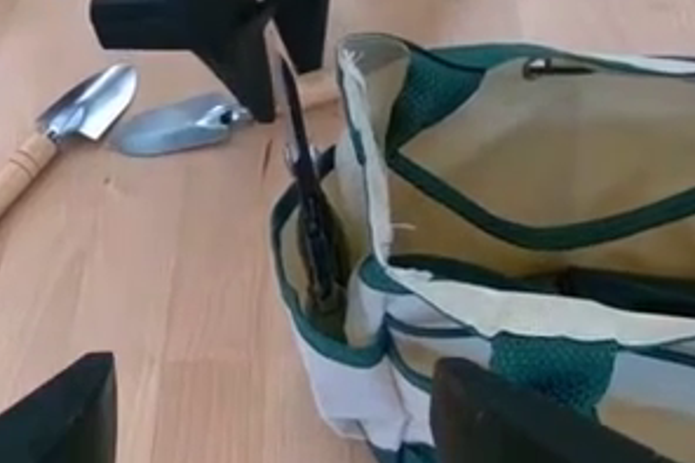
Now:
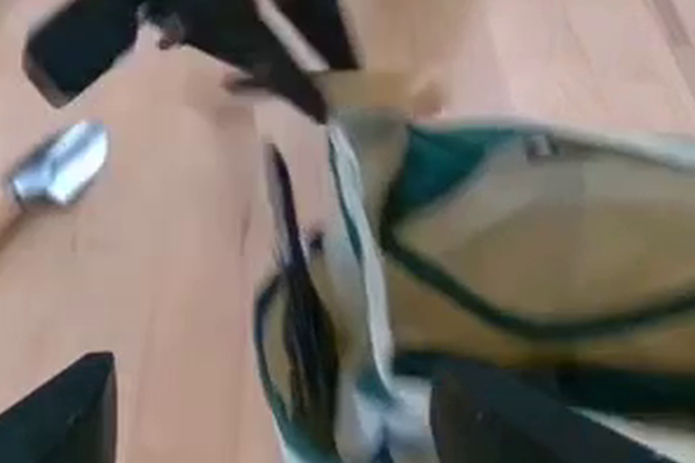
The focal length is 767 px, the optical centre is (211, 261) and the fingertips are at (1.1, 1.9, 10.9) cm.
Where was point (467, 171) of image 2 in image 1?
[466, 89]
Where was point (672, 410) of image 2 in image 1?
[662, 309]
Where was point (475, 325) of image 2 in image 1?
[475, 234]
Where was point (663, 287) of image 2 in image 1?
[649, 194]
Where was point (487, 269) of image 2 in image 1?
[486, 182]
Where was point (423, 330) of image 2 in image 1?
[429, 241]
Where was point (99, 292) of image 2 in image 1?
[131, 218]
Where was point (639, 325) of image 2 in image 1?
[630, 231]
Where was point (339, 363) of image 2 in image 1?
[347, 262]
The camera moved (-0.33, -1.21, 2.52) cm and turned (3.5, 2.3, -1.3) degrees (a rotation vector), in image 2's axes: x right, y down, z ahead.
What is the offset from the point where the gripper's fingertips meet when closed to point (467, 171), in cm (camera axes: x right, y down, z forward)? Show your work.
Match in image 1: (466, 89)
Lens distortion: small
Corrected for the turn = (466, 89) rotated by (-3.5, -2.3, 1.3) degrees = (433, 145)
Shift in x = 433 - 467 = -34 px
Pixels from centre = 433 - 211 = 222 px
Depth = (focal length · move right - pixels from centre · move ahead) / shift = (767 · (-0.33) - 222 · 2.52) / (-34) = (-253.11 - 559.44) / (-34) = -812.55 / (-34) = 23.9 cm
Right of the camera = (x - centre x) · depth / focal length = (467 - 211) · 23.9 / 767 = 8.0 cm
Down from the camera = (y - centre y) · depth / focal length = (171 - 261) · 23.9 / 767 = -2.8 cm
Offset = (right, down, depth) - fingertips = (8.0, -2.8, 23.9) - (1.1, 1.9, 10.9) = (6.9, -4.7, 13.0) cm
Is that point where the fingertips would close? no
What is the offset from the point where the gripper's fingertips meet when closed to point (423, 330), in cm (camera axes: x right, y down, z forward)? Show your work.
Match in image 1: (429, 241)
Lens distortion: small
Corrected for the turn = (429, 241) rotated by (-3.5, -2.3, 1.3) degrees = (396, 292)
Shift in y = 292 - 330 = -38 px
Pixels from centre = 292 - 261 = 31 px
Depth = (focal length · move down - pixels from centre · move ahead) / shift = (767 · (-1.21) - 31 · 2.52) / (-38) = (-928.07 - 78.12) / (-38) = -1006.19 / (-38) = 26.5 cm
Right of the camera = (x - centre x) · depth / focal length = (423 - 211) · 26.5 / 767 = 7.3 cm
Down from the camera = (y - centre y) · depth / focal length = (330 - 261) · 26.5 / 767 = 2.4 cm
Offset = (right, down, depth) - fingertips = (7.3, 2.4, 26.5) - (1.1, 1.9, 10.9) = (6.2, 0.5, 15.6) cm
Is that point where the fingertips would close? no
